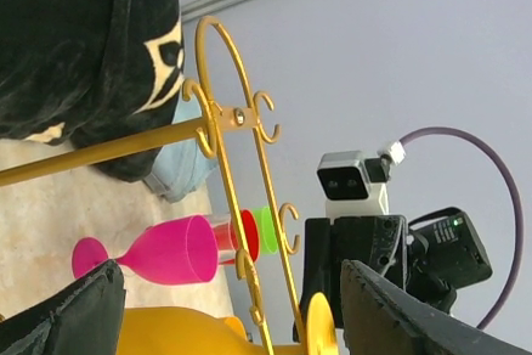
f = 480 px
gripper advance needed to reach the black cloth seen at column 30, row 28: 25.0 cm
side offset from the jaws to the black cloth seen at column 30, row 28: 15.3 cm to the left
